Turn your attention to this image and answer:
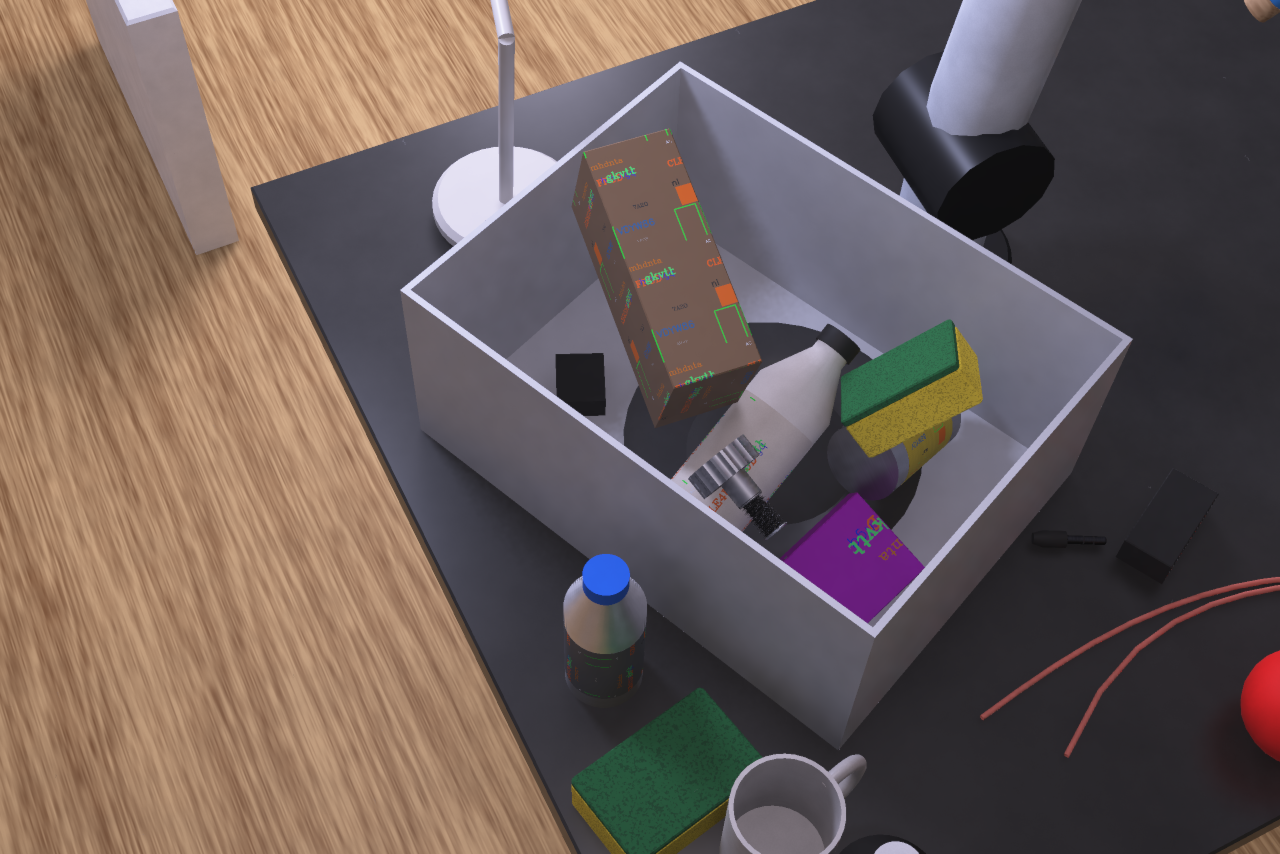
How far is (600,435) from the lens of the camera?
105.2 centimetres

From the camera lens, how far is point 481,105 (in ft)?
8.351

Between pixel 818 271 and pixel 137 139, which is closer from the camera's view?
pixel 818 271

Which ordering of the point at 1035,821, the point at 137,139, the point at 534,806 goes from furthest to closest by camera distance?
the point at 137,139
the point at 534,806
the point at 1035,821

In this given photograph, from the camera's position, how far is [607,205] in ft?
3.530

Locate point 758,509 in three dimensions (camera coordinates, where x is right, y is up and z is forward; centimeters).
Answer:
(7.9, -5.5, 108.5)

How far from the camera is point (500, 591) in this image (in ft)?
3.864

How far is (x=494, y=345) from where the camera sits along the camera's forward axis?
49.65 inches

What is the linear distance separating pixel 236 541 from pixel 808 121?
1020 millimetres

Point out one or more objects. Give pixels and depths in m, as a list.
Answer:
- bolt [737,483]: 1.086 m
- box [854,558]: 1.138 m

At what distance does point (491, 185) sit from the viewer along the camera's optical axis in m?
1.373

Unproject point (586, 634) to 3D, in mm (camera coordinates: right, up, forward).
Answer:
(-34, -133, 1048)

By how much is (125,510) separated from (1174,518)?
1404 mm

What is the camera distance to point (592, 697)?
111.8 cm

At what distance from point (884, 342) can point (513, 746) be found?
86.7 cm

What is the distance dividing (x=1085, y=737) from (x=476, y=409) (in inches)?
18.97

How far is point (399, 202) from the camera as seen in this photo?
1384mm

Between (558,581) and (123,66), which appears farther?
(123,66)
